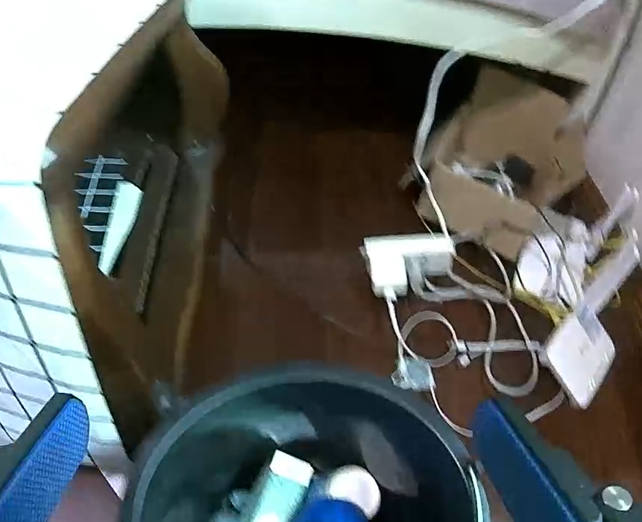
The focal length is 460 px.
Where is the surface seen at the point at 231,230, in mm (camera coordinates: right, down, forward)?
(-144, -49, 728)

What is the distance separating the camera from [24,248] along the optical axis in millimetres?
176

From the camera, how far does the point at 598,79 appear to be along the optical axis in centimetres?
74.0

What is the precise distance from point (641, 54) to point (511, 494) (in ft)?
2.960

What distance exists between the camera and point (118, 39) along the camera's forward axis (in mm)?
217

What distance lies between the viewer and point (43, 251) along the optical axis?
17.8 cm

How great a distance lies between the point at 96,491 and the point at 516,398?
0.559m

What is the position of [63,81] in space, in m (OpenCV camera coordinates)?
(-0.121, -0.087, 0.181)

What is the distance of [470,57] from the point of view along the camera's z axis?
0.848 m

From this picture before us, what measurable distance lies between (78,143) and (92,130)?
0.63 inches

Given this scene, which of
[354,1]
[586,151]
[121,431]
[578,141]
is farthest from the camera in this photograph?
[586,151]

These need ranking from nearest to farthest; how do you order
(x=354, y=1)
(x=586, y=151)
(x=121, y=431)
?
(x=121, y=431)
(x=354, y=1)
(x=586, y=151)

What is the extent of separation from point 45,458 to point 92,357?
0.571 feet

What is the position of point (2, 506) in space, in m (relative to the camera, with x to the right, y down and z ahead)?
(-0.055, 0.044, 0.058)

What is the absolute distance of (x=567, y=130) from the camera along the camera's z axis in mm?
796

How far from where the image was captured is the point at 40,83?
0.592 feet

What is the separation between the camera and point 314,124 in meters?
0.948

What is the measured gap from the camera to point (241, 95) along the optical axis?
39.64 inches

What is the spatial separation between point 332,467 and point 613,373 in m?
0.509

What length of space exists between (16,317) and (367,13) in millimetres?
667

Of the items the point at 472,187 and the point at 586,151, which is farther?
the point at 586,151

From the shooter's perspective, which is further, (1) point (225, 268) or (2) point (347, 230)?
(2) point (347, 230)

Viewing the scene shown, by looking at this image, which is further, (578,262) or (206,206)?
(578,262)
